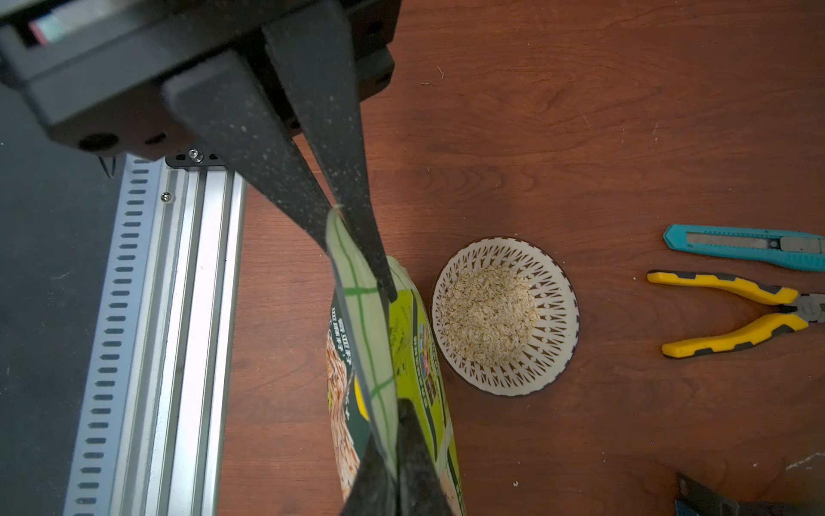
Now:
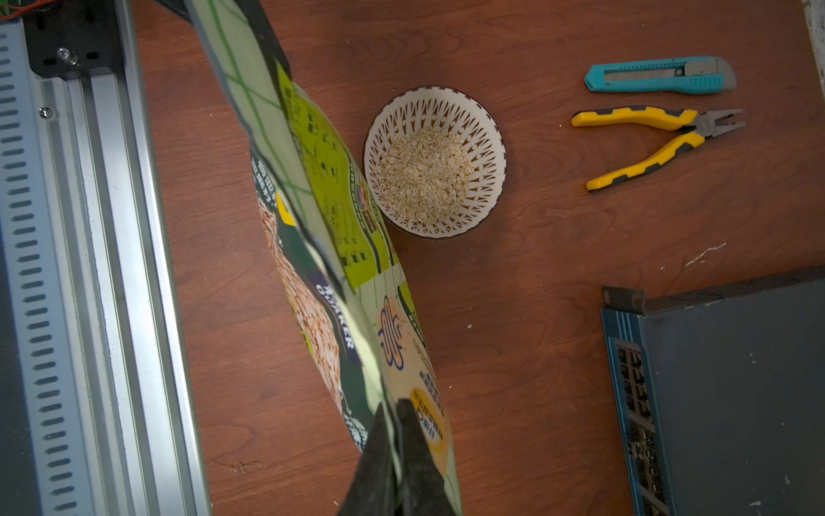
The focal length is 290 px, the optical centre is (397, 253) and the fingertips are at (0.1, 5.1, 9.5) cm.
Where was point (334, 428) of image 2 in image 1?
out of view
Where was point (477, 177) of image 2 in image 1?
[543, 326]
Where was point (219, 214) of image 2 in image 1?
[284, 308]
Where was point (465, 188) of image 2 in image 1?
[529, 334]
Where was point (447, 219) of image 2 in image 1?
[507, 364]
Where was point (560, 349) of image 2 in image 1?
out of view
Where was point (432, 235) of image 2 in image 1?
[491, 389]
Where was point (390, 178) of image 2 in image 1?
[453, 313]
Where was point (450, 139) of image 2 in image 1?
[518, 281]
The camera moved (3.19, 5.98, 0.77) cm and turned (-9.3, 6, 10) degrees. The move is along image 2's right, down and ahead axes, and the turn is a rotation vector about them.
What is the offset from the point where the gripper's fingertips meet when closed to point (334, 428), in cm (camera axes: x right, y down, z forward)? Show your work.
Match in image 1: out of view, so can't triangulate
Depth ≈ 26.8 cm
Right of the camera ≈ -5.8 cm
Down from the camera ≈ 15.1 cm
Offset = (right, down, depth) − fingertips = (-5.8, 15.1, 26.8) − (0.1, 5.1, 9.5) = (-5.9, 10.0, 17.3) cm
Between the fingers? no
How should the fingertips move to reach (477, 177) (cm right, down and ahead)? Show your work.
Match in image 1: (543, 326)
Lens distortion: small, but non-square pixels can throw off triangulation
Depth ≈ 26.2 cm
Right of the camera ≈ 7.2 cm
Down from the camera ≈ -6.4 cm
Offset = (right, down, depth) − fingertips = (7.2, -6.4, 26.2) − (0.1, 5.1, 9.5) = (7.1, -11.5, 16.7) cm
Between the fingers? no
